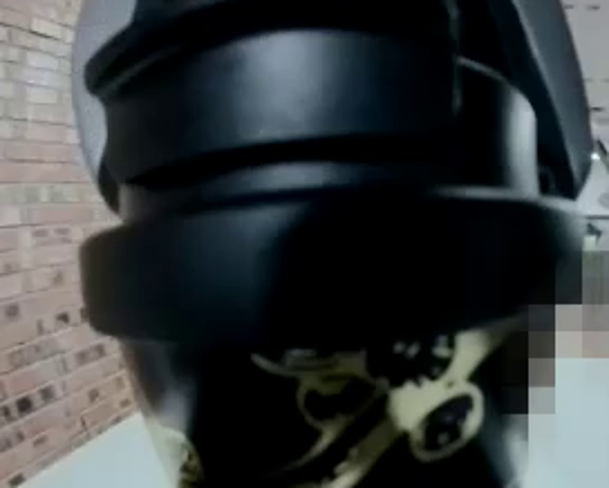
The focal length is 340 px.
Prompt: how far away is the surface at x=128, y=455 from the camera in this shot
Roughly is fine. Answer in a sentence.
Response: Its depth is about 28 centimetres.

Prompt: how far away is the surface at x=589, y=417 from the camera in this shot
Roughly is fine. Answer in a sentence.
Response: Its depth is about 25 centimetres.

Prompt: how far away is the surface at x=63, y=372 from the camera in this shot
Roughly is fine. Answer in a sentence.
Response: Its depth is about 81 centimetres.

Prompt: how far away is the surface at x=66, y=421 from the camera in this shot
Roughly is fine. Answer in a sentence.
Response: Its depth is about 77 centimetres.

Prompt: how far away is the surface at x=77, y=426 from the camera in this shot
Roughly is fine. Answer in a sentence.
Response: Its depth is about 79 centimetres.

